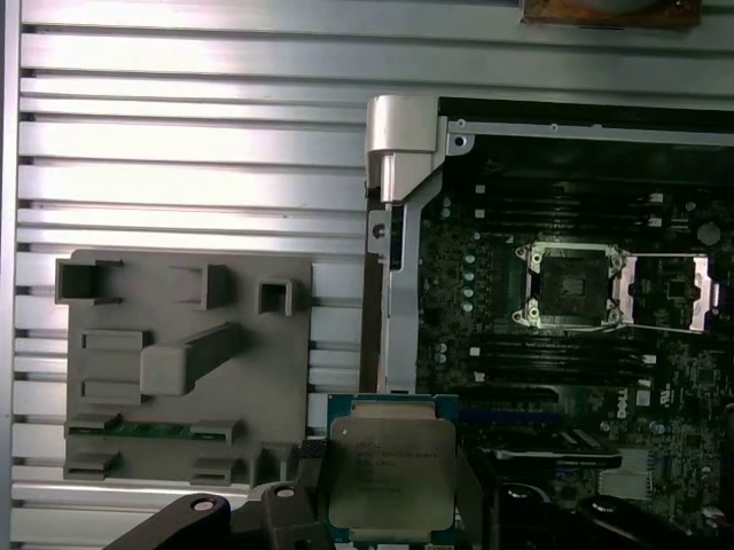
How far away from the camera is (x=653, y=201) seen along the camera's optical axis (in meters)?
0.373

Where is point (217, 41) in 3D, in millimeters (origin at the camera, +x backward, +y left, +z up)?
(-412, 135, 217)

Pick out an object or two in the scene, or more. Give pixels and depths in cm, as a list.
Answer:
- cpu [389,476]: 15.1 cm
- socket [570,287]: 39.0 cm
- tray [185,367]: 27.1 cm

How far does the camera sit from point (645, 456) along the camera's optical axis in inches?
15.46

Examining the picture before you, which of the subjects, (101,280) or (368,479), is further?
(101,280)

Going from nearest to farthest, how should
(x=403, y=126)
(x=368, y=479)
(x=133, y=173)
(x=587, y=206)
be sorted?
1. (x=368, y=479)
2. (x=403, y=126)
3. (x=587, y=206)
4. (x=133, y=173)

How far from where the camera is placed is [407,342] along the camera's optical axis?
9.56 inches

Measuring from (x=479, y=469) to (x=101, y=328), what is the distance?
38.9 centimetres

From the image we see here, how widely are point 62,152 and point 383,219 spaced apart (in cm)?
33.9

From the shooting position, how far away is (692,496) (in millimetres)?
398

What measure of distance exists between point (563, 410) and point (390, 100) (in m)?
0.304

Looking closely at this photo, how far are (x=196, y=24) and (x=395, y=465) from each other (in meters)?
0.427

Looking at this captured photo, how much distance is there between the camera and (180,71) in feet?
1.355

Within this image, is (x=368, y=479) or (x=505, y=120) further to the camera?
(x=505, y=120)

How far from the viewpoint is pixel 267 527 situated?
0.315 ft

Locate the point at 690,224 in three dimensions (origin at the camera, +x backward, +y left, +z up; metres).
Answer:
(-0.389, -0.282, 0.048)

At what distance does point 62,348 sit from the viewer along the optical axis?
0.418 meters

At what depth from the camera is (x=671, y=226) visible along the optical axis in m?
0.389
